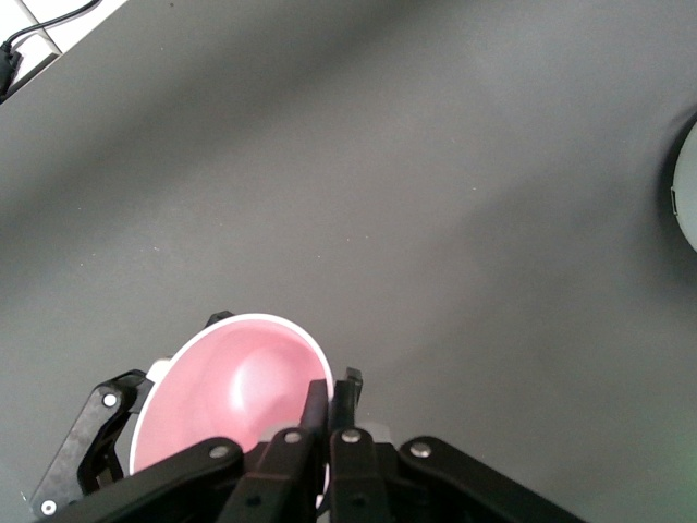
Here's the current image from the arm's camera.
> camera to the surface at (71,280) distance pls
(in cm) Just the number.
55.3
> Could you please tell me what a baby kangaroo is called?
A joey
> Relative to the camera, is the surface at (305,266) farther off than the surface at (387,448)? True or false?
True.
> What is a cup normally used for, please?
Holding drinks
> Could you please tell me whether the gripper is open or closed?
The gripper is partly open, with its fingers around a pink object.
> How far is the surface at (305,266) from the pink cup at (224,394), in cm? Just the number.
31.8
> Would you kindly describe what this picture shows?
A black gripper is at a round pink object with a white rim above a plain grey surface, with a pale rounded object partly visible at the right edge and a black cable in the top left corner.
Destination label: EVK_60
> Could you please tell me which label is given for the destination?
The destination label is EVK_60.
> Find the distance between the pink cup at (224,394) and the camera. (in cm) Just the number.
22.4
